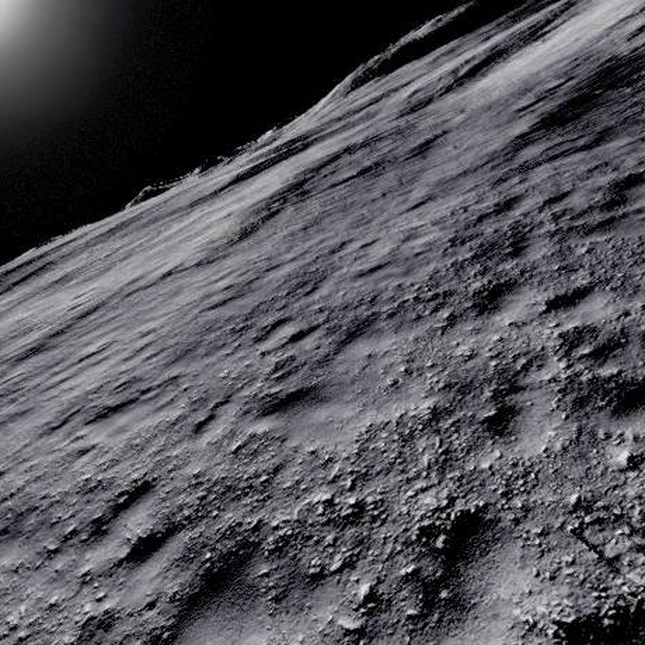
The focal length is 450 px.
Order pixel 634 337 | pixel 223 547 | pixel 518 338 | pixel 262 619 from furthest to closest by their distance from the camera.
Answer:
pixel 518 338 > pixel 634 337 > pixel 223 547 > pixel 262 619

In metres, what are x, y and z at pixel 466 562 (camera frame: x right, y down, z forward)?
(1.07, 1.80, 3.53)

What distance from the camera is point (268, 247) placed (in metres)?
15.0

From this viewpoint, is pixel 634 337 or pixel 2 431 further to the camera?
pixel 2 431

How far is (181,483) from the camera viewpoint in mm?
5625

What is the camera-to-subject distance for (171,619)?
403 cm

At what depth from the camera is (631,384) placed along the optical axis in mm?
4410

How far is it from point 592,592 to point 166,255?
72.6 ft

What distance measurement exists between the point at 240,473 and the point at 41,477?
4121 millimetres

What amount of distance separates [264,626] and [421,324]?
4.39 meters

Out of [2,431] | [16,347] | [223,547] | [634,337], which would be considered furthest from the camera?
[16,347]

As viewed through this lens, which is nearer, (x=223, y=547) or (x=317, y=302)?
(x=223, y=547)

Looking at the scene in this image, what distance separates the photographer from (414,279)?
8.30 metres

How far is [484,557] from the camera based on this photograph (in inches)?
139

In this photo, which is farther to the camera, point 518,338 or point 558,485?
point 518,338

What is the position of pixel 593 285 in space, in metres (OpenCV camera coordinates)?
(3.54, -0.51, 6.06)

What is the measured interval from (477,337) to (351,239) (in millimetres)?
6767

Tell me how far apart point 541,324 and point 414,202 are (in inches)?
320

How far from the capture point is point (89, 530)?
5.52 m

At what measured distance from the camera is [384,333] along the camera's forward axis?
6.99 meters

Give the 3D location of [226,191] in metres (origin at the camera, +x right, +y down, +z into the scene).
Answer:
(-9.02, -12.28, 40.81)

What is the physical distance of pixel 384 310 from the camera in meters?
7.65

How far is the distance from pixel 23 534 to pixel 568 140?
14497 mm
